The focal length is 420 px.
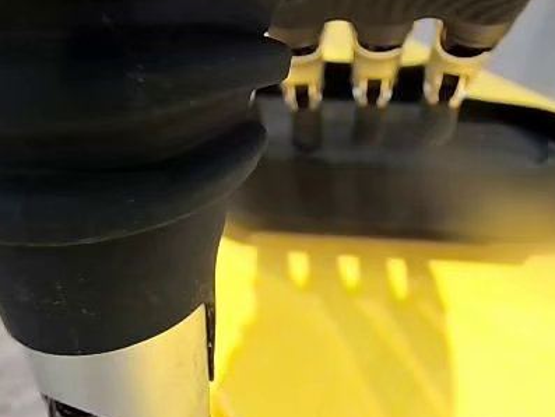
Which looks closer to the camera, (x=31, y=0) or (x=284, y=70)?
(x=31, y=0)

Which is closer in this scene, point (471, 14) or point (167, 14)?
point (167, 14)

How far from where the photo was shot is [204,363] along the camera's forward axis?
0.089m

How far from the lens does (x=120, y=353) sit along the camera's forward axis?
7.4 centimetres

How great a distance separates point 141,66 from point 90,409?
6.0 cm

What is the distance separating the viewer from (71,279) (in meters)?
0.064

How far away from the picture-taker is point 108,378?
7.5 centimetres

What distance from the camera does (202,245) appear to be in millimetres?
72

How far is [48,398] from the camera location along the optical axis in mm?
79

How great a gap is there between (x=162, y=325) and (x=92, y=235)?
2.5cm

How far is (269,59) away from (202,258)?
0.035 metres

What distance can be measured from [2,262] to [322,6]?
78mm

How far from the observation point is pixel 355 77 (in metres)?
0.147

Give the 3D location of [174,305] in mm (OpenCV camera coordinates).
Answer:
(-17, 16, 74)

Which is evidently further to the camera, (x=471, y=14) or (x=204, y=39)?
(x=471, y=14)

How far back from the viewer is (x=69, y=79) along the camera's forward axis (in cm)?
4.8

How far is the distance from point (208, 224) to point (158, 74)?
1.07 inches

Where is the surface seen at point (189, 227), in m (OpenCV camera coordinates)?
(-0.013, 0.003, 0.067)

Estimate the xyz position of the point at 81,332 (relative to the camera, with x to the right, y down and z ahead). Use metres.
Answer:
(-0.030, 0.019, 0.070)

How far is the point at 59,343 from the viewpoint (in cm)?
7.1
